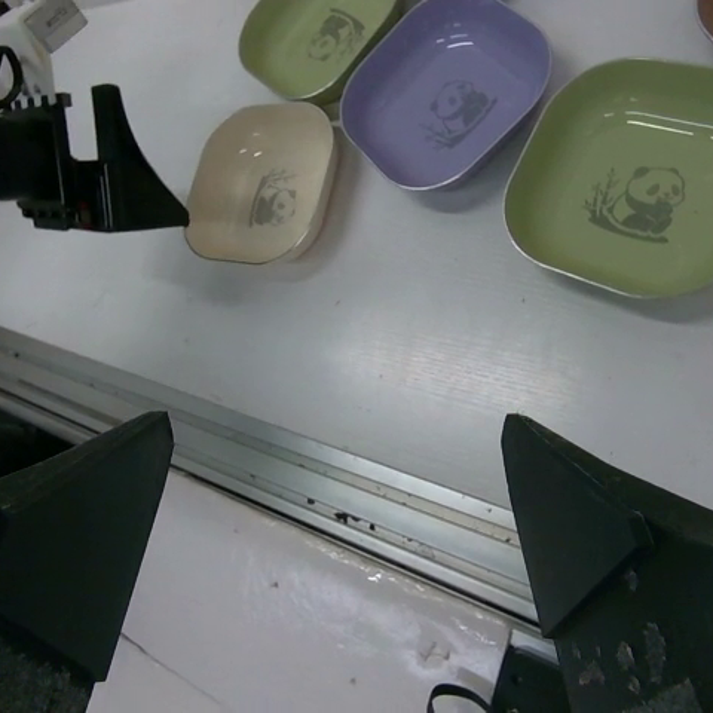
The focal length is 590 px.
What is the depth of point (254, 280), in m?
0.51
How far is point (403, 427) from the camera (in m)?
0.42
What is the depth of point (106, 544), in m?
0.11
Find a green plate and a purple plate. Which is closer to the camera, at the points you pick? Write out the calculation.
Green plate: pixel (651, 170), depth ≈ 36.9 cm
Purple plate: pixel (443, 89), depth ≈ 45.5 cm
Comparison: 36.9 < 45.5
Closer: green plate
